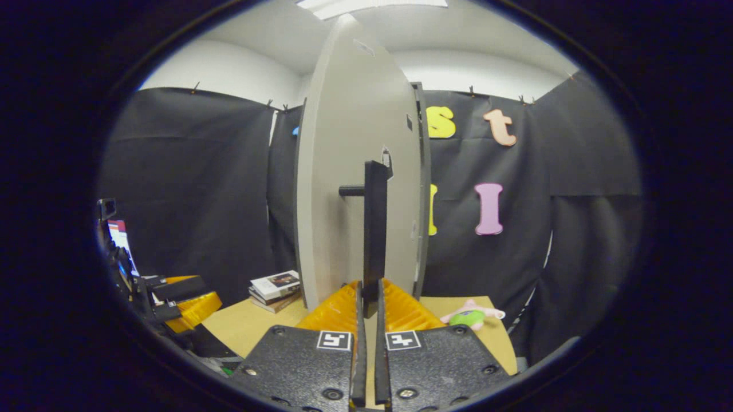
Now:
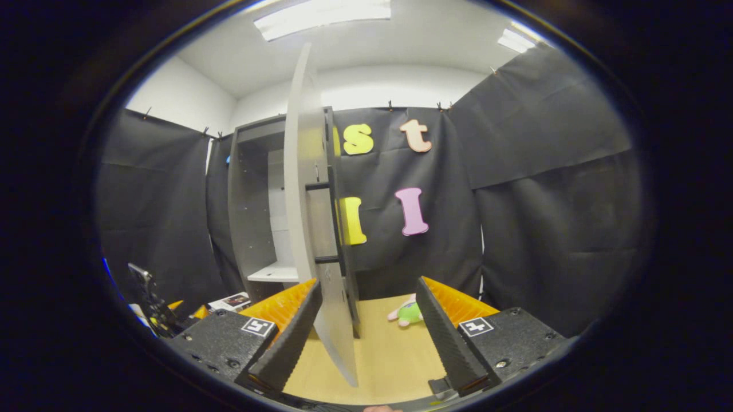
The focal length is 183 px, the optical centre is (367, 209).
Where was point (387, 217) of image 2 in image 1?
[463, 211]
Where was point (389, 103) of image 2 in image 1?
[471, 89]
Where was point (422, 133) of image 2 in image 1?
[507, 125]
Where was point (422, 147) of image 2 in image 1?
[507, 140]
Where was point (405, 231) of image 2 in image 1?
[479, 229]
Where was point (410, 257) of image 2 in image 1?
[477, 258]
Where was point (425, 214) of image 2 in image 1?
[502, 214]
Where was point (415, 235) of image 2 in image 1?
[487, 235]
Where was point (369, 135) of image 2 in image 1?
[450, 119]
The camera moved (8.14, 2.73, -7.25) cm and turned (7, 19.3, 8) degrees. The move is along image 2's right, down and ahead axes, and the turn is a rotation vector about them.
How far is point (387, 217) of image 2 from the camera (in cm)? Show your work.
In image 1: (463, 211)
Lens distortion: too large to triangulate
Estimated depth ≈ 107.1 cm
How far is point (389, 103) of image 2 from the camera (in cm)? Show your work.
In image 1: (471, 89)
Lens distortion: too large to triangulate
Estimated depth ≈ 116.6 cm
